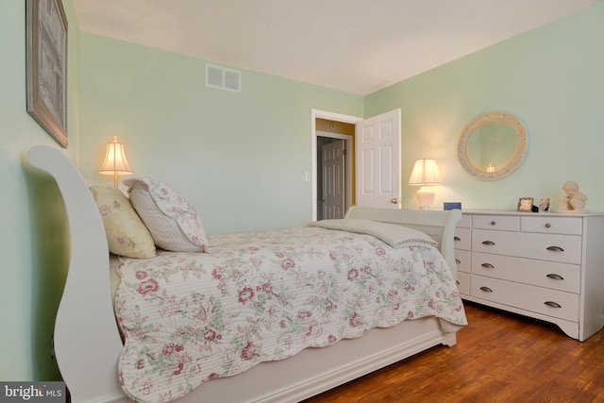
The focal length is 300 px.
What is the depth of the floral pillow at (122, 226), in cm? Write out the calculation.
Edges: (112, 187), (134, 258)
Real size: about 31.4 cm
Size in pixels = sqrt((134 - 112)^2 + (258 - 187)^2) = 74 px
Distance from the camera = focal length * real size / size in pixels = 300 * 31.4 / 74 = 127.3 cm
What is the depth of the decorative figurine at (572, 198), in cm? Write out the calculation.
Edges: (572, 180), (572, 211)
Real size: about 24.0 cm
Size in pixels = 211 - 180 = 31 px
Distance from the camera = focal length * real size / size in pixels = 300 * 24.0 / 31 = 232.3 cm
